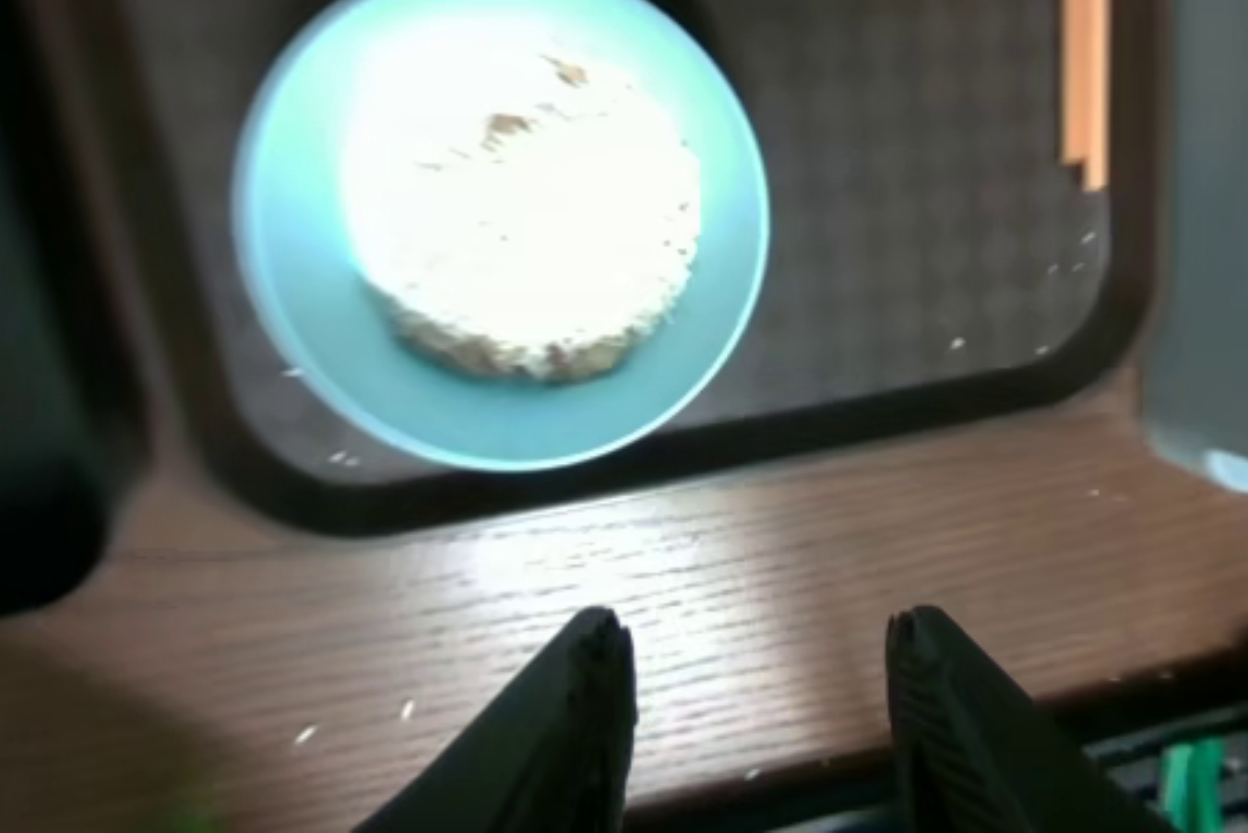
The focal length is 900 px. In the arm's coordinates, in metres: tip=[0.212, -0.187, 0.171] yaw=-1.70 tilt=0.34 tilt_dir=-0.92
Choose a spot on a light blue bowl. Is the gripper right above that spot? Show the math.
Light blue bowl: at (471, 422)
Where the gripper would land: (602, 328)
Error right in the image ≈ -0.036 m
Error up in the image ≈ -0.020 m
Image right, in the arm's axes = (cos(yaw), sin(yaw)) = (cos(-1.70), sin(-1.70)) = (-0.129, -0.992)
Image up, in the arm's axes = (-sin(yaw), cos(yaw)) = (0.992, -0.129)
Move = error right × image right + error up × image up = -0.036 × (-0.129, -0.992) + (-0.020) × (0.992, -0.129) = (-0.015, 0.038) m
Target = tip + move = (0.212, -0.187) + (-0.015, 0.038) = (0.197, -0.149) m
Distance to move = √((-0.015)² + 0.038²) = 0.041 m
Lined up (within 0.02 m)? 0.041 ≥ 0.02, so no
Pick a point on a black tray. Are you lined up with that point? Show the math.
Black tray: at (956, 291)
Where the gripper would land: (602, 328)
Error right in the image ≈ 0.113 m
Error up in the image ≈ 0.006 m
Image right, in the arm's axes = (cos(yaw), sin(yaw)) = (cos(-1.70), sin(-1.70)) = (-0.129, -0.992)
Image up, in the arm's axes = (-sin(yaw), cos(yaw)) = (0.992, -0.129)
Move = error right × image right + error up × image up = 0.113 × (-0.129, -0.992) + 0.006 × (0.992, -0.129) = (-0.009, -0.113) m
Target = tip + move = (0.212, -0.187) + (-0.009, -0.113) = (0.203, -0.300) m
Distance to move = √((-0.009)² + (-0.113)²) = 0.113 m
Lined up (within 0.02 m)? 0.113 ≥ 0.02, so no
